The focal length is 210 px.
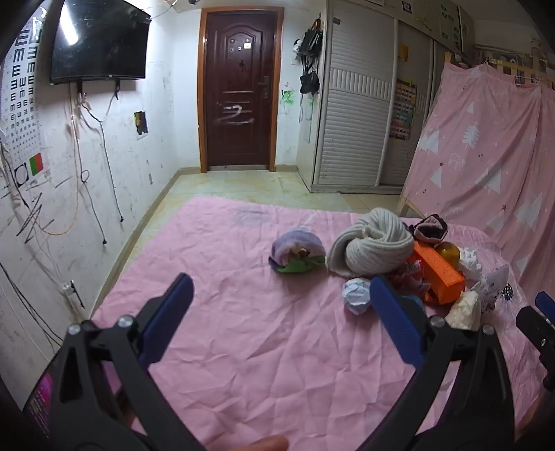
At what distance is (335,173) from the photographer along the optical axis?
202.9 centimetres

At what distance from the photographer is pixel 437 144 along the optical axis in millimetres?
1213

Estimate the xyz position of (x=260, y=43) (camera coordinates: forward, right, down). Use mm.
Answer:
(1742, -226, -1918)

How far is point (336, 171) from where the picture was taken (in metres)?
2.020

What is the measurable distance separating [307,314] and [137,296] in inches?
6.44

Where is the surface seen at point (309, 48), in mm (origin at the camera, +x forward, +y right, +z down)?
(1371, 244, -1441)

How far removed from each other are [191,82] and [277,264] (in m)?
2.414

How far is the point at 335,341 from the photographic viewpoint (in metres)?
0.149

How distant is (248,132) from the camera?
2.295m

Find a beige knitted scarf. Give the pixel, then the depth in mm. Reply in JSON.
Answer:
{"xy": [371, 246], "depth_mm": 172}

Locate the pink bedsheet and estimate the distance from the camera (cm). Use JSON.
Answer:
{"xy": [243, 330], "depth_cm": 15.4}

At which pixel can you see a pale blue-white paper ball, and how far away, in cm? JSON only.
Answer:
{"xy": [357, 295], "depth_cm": 16.6}

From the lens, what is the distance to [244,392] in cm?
10.9

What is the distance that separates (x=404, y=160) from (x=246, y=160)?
1863 millimetres

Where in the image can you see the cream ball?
(463, 311)

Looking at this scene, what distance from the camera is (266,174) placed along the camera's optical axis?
244.5 centimetres

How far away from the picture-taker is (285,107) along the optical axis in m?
2.161

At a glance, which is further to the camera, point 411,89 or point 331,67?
point 411,89

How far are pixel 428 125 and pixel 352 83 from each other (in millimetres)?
752

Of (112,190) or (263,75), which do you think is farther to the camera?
(263,75)

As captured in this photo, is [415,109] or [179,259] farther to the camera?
[415,109]
